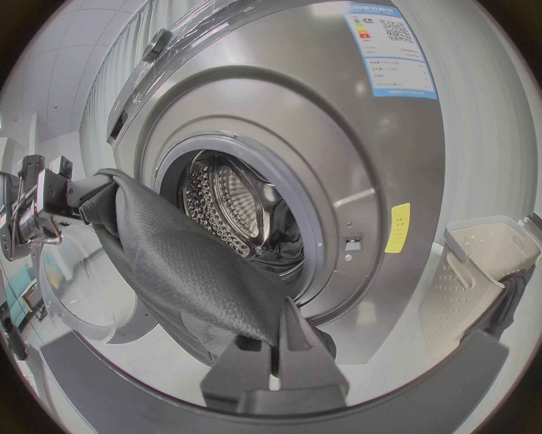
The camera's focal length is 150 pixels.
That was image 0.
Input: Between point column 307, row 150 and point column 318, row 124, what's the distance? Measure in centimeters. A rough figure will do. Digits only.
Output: 3
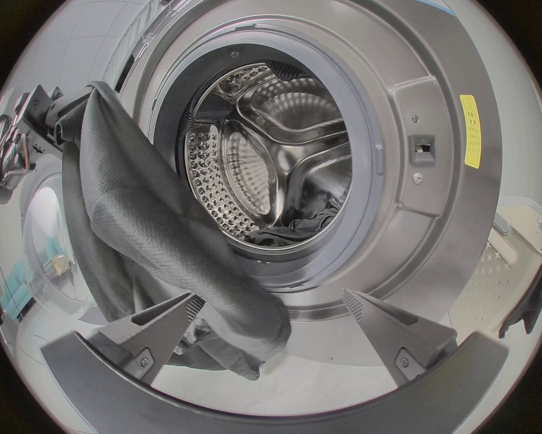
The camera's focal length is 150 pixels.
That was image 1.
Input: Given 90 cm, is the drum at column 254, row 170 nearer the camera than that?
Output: Yes
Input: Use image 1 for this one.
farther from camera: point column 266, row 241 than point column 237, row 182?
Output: No
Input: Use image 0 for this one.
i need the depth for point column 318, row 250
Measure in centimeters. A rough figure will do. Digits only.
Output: 16
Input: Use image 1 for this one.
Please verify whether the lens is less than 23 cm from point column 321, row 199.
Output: No
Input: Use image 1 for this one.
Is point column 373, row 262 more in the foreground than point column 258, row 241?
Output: Yes
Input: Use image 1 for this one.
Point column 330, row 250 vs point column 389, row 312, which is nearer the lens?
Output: point column 389, row 312
